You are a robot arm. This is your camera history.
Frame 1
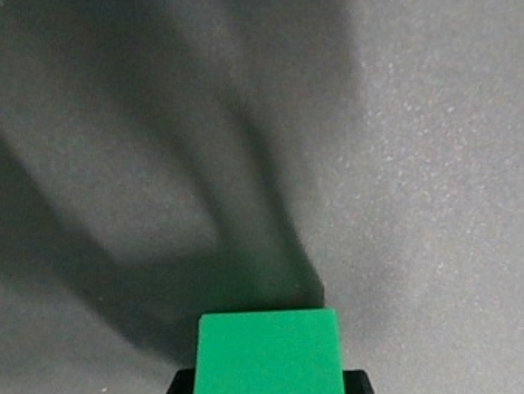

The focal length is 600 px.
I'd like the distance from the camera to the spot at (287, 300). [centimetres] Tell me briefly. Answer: Looks like 15.4 cm.
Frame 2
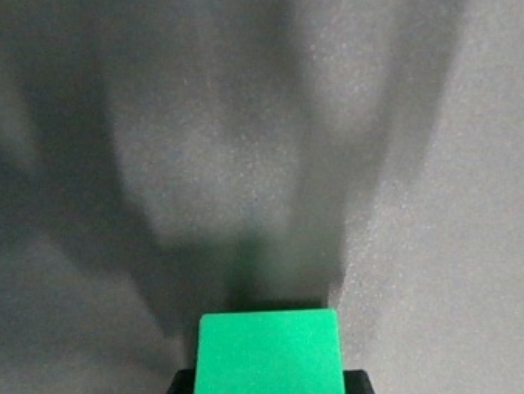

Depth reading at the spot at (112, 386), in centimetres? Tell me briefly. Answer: Roughly 18.2 cm from the viewpoint.
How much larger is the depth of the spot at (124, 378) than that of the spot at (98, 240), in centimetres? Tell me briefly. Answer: Roughly 3.2 cm.
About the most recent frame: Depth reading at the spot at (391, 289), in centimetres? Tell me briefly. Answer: The camera is 16.2 cm from the spot at (391, 289).
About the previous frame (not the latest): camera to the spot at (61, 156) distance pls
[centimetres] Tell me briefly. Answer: Estimated at 11.8 cm.
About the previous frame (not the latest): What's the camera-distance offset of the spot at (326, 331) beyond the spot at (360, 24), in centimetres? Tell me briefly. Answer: I'd say 4.1 cm.
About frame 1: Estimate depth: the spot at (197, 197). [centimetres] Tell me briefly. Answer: It's about 12.9 cm away.
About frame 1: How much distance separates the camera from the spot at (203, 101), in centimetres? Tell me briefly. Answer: 11.4 cm from the camera.
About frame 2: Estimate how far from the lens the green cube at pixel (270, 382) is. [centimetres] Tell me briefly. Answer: That's 13.6 cm.
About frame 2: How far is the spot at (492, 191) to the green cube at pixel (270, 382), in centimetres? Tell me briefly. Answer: That's roughly 7.0 cm.
